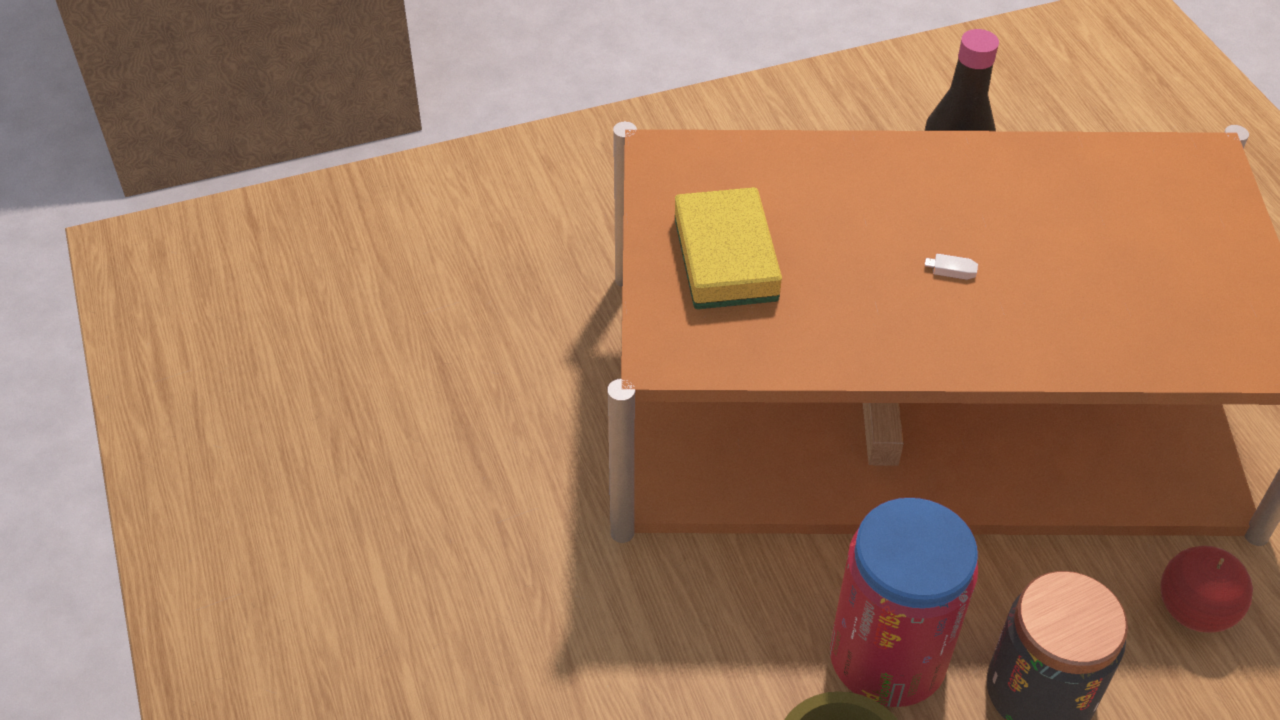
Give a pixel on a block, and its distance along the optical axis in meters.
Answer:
(883, 433), 1.179 meters

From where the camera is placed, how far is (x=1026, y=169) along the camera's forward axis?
118.2 cm

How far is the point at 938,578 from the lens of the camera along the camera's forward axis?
38.18 inches

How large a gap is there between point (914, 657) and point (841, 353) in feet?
0.708

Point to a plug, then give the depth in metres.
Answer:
(952,266), 1.101 metres

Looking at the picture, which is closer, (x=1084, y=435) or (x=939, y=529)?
(x=939, y=529)

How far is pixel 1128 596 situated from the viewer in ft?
3.721

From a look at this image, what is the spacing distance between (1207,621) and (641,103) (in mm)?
741

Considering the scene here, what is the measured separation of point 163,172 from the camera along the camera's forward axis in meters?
2.383

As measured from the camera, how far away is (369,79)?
2388mm

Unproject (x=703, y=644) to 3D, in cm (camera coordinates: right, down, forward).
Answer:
(4.7, 21.1, 110.6)

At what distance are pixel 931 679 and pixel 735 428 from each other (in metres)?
0.272

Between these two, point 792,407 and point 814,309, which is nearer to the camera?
point 814,309

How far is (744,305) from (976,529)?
0.872 ft

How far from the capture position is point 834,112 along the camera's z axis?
149.7 centimetres

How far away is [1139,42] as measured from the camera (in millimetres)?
1573

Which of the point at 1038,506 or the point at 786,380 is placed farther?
the point at 1038,506

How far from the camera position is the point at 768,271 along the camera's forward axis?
1.073 metres

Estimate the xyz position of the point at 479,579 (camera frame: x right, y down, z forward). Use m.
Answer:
(-0.123, 0.168, 1.141)
